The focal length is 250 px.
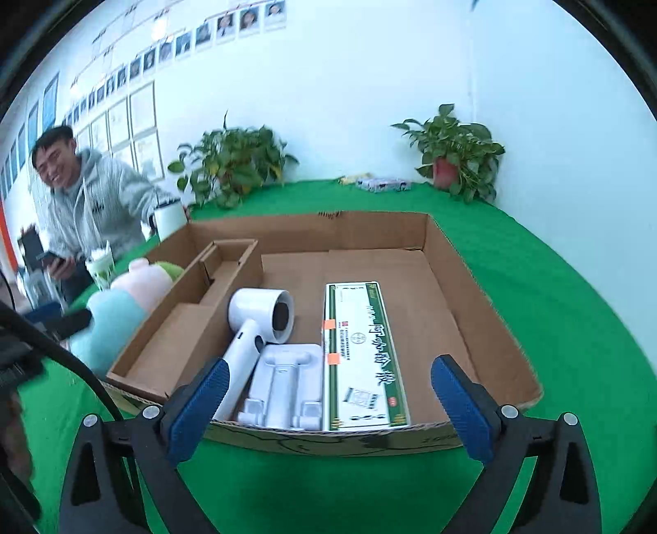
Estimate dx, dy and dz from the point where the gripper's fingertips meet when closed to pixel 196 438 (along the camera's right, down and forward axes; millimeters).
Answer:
(-47, 17, -63)

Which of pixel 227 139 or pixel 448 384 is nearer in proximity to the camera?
pixel 448 384

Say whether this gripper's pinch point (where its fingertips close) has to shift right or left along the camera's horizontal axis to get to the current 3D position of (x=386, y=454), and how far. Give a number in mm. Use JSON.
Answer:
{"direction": "right", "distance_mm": 40}

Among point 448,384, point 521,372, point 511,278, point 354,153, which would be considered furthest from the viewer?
point 354,153

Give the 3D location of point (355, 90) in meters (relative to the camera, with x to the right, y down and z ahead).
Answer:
(0.103, -0.803, 0.813)

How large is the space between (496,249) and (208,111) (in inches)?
49.10

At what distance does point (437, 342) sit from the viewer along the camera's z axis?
24.2 centimetres

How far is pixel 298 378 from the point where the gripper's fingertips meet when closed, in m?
0.084

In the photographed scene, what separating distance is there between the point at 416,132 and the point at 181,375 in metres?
1.055

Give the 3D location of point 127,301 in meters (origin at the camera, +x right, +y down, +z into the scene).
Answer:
(-0.211, 0.017, 0.200)

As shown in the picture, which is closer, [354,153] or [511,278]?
[511,278]

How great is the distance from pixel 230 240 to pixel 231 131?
776 millimetres

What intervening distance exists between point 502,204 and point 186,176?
3.947 feet

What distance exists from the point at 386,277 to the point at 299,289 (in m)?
0.119

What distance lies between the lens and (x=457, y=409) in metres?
0.077

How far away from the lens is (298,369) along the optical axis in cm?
20.6

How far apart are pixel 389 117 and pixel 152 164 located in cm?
121.9

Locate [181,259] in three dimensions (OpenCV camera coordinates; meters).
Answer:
(-0.264, -0.045, 0.390)

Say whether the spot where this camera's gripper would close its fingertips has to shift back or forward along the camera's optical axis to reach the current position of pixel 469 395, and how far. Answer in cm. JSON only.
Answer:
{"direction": "back", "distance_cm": 5.7}

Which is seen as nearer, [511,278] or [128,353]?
[128,353]

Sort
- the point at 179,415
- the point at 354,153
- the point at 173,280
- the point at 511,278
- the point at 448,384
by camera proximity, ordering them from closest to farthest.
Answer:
the point at 179,415, the point at 448,384, the point at 173,280, the point at 511,278, the point at 354,153

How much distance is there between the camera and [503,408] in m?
0.062

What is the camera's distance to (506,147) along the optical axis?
0.607 meters

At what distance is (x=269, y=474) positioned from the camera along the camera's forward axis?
0.148m

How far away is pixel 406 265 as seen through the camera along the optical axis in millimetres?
363

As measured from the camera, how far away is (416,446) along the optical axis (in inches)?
5.48

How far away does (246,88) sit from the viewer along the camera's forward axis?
2.678 ft
